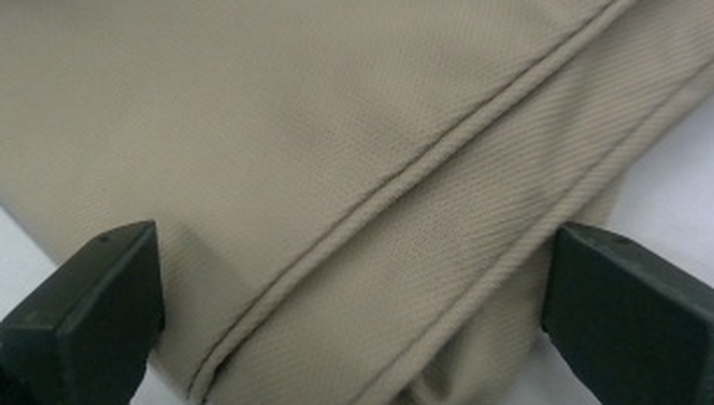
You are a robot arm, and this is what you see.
Pixel (368, 64) is farther from the camera than pixel (366, 382) by 4.0 cm.
Of pixel (377, 103) and pixel (387, 399), the camera is closer to pixel (387, 399).
For pixel (319, 136) versus pixel (329, 259), the deeper object is pixel (319, 136).
From where the picture was taken, pixel (659, 345) is about 6.5 cm away.
Measured in 3D, the distance from pixel (319, 136) to pixel (377, 103) is 1.4 cm.
